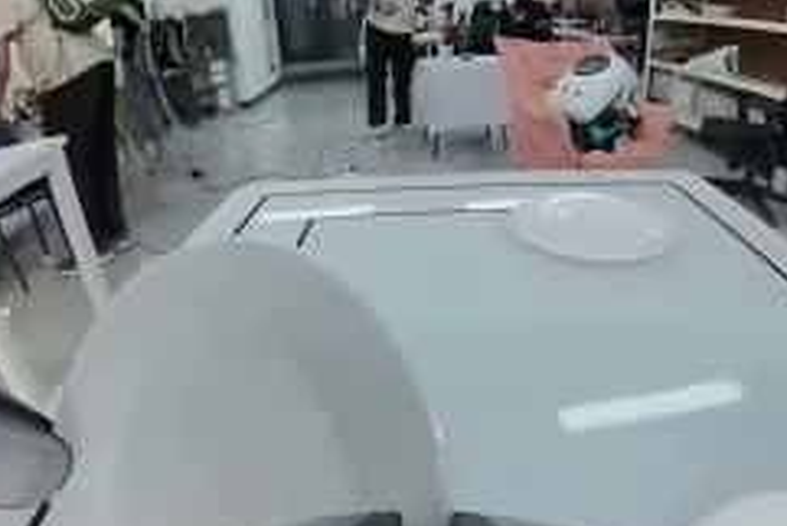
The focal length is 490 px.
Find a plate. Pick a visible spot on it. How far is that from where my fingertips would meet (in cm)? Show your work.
Where the fingertips would meet: pixel (399, 506), depth ~ 10.7 cm
Plate: pixel (576, 223), depth ~ 46.5 cm
Forward = object depth - fingertip depth = 46.5 - 10.7 = 35.8 cm
Right of the fingertips ~ 14.8 cm
Down from the fingertips ~ -10.0 cm
Distance = sqrt(forward**2 + right**2 + down**2) = sqrt(35.8**2 + 14.8**2 + (-10.0)**2) = 40.0 cm
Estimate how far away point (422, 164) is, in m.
3.307
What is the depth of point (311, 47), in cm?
625.3
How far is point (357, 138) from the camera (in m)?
4.027
